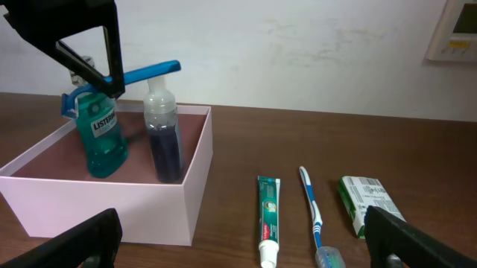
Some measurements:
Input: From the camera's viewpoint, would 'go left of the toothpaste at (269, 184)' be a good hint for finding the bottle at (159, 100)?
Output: yes
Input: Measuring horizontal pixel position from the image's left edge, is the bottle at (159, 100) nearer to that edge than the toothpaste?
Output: yes
